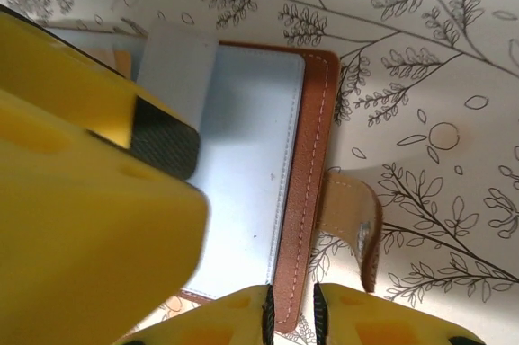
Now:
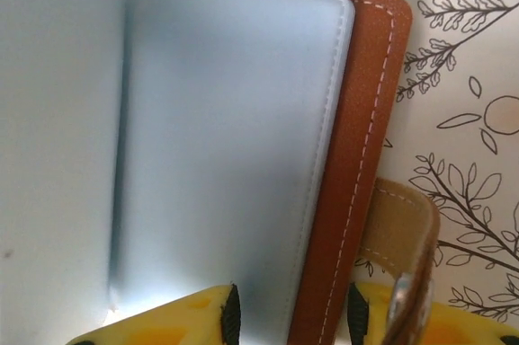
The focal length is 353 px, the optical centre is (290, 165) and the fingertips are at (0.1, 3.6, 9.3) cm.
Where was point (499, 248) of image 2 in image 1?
[444, 233]
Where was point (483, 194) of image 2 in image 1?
[430, 192]
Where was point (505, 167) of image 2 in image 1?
[444, 173]
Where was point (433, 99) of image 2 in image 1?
[393, 124]
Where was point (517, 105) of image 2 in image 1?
[451, 129]
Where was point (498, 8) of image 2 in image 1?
[435, 63]
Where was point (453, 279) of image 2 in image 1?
[412, 257]
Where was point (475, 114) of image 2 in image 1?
[422, 135]
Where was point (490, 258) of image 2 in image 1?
[437, 240]
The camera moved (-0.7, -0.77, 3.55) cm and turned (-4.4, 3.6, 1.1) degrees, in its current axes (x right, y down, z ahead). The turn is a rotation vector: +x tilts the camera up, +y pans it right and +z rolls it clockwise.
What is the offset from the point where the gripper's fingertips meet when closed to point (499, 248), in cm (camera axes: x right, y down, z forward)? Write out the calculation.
Same point in image 1: (444, 233)
Lens distortion: small
Without the rotation = (444, 233) rotated by (4.4, -3.6, -1.1) degrees = (418, 201)
Disparity in x = 418 - 499 = -81 px
Pixels from centre = 418 - 290 = 128 px
Depth = (focal length · move right - pixels from centre · move ahead) / disparity = (353 · (-0.7) - 128 · 3.55) / (-81) = (-247.1 - 454.4) / (-81) = -701.5 / (-81) = 8.7 cm
Right of the camera = (x - centre x) · depth / focal length = (499 - 290) · 8.7 / 353 = 5.2 cm
Down from the camera = (y - centre y) · depth / focal length = (248 - 165) · 8.7 / 353 = 2.0 cm
Offset = (right, down, depth) - fingertips = (5.2, 2.0, 8.7) - (0.1, 3.6, 9.3) = (5.1, -1.6, -0.6) cm
Between the fingers? no
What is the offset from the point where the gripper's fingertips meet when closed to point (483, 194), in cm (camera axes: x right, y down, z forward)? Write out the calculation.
Same point in image 1: (430, 192)
Lens distortion: small
Without the rotation = (430, 192) rotated by (4.4, -3.6, -1.1) degrees = (405, 162)
Disparity in x = 405 - 483 = -78 px
Pixels from centre = 405 - 290 = 115 px
Depth = (focal length · move right - pixels from centre · move ahead) / disparity = (353 · (-0.7) - 115 · 3.55) / (-78) = (-247.1 - 408.25) / (-78) = -655.35 / (-78) = 8.4 cm
Right of the camera = (x - centre x) · depth / focal length = (483 - 290) · 8.4 / 353 = 4.6 cm
Down from the camera = (y - centre y) · depth / focal length = (194 - 165) · 8.4 / 353 = 0.7 cm
Offset = (right, down, depth) - fingertips = (4.6, 0.7, 8.4) - (0.1, 3.6, 9.3) = (4.5, -2.9, -0.9) cm
Between the fingers? no
